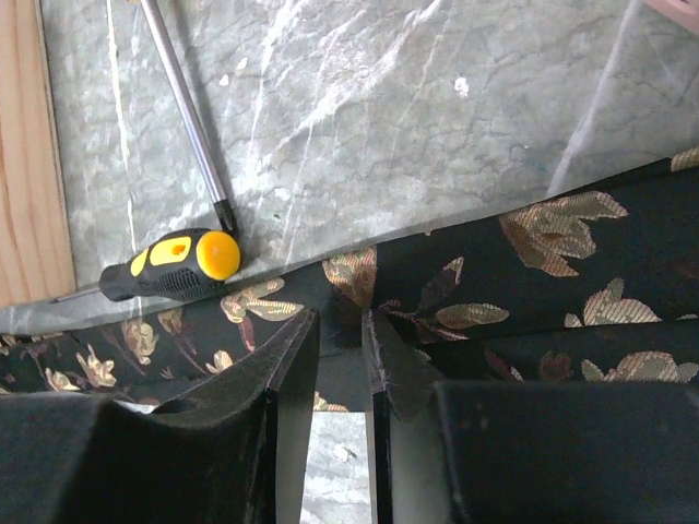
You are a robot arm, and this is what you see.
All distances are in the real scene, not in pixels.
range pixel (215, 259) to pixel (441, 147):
8.6 cm
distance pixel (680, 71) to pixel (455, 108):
5.2 cm
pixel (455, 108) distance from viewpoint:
13.1 cm
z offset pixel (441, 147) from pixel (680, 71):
3.3 cm
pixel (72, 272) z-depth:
25.9 cm
